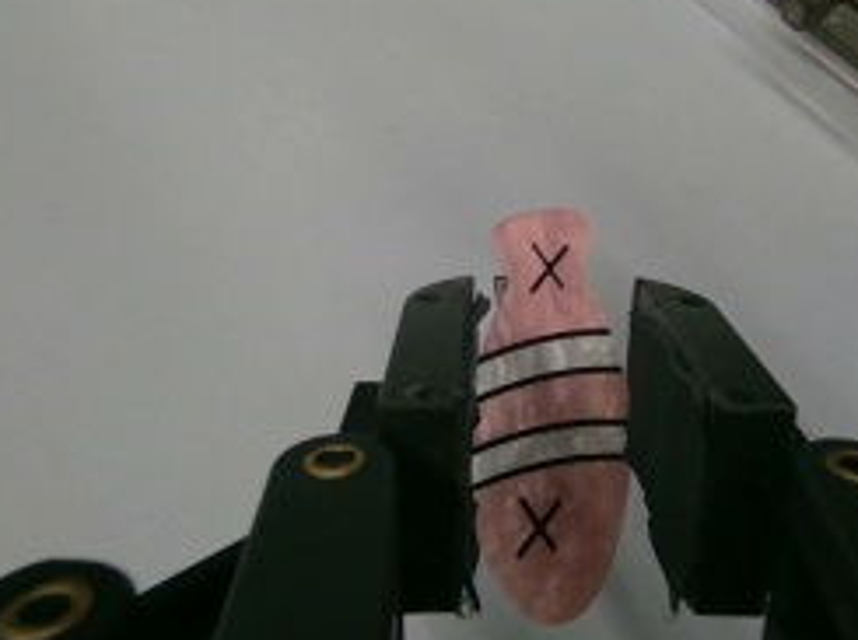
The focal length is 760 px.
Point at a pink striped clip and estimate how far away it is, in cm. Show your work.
Position in the image: (544, 421)
Edge pixels: (551, 211), (551, 624)
Apparent size = 624 - 211 = 413 px
Real size: about 5.2 cm
Depth = focal length * real size / apparent size = 760 * 5.2 / 413 = 9.6 cm
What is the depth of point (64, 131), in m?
0.18
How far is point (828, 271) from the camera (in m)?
0.15
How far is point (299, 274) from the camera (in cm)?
16.0
